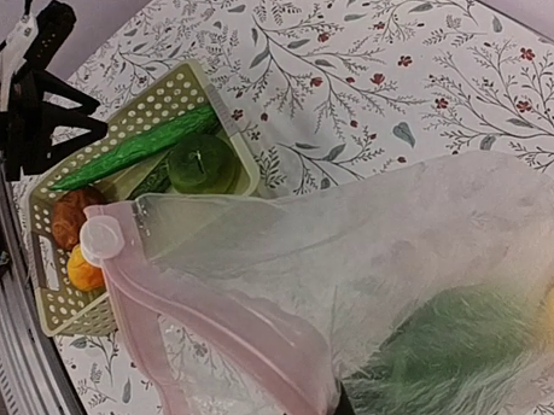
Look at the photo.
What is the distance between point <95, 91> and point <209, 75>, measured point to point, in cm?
24.1 cm
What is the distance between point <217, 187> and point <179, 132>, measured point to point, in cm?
11.3 cm
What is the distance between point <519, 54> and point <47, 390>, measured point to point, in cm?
71.7 cm
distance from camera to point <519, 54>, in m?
0.385 m
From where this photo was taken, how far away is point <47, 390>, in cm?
45.6 cm
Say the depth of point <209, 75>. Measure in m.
0.545 m
